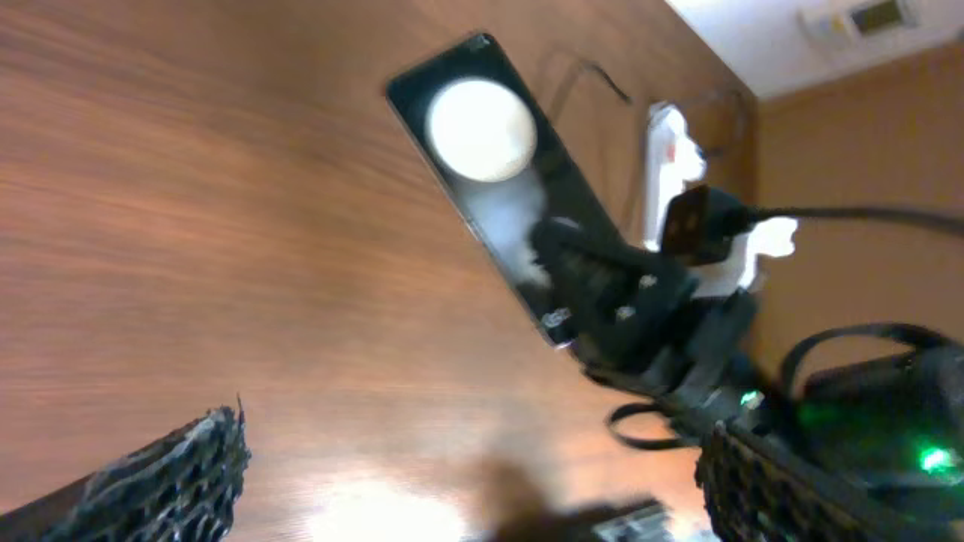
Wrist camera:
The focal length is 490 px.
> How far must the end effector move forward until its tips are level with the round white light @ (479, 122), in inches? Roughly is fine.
about 7 in
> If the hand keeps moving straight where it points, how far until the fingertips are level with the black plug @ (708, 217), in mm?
about 190 mm
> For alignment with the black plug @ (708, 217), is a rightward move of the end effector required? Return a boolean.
true
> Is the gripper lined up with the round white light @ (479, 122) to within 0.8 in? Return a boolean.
false
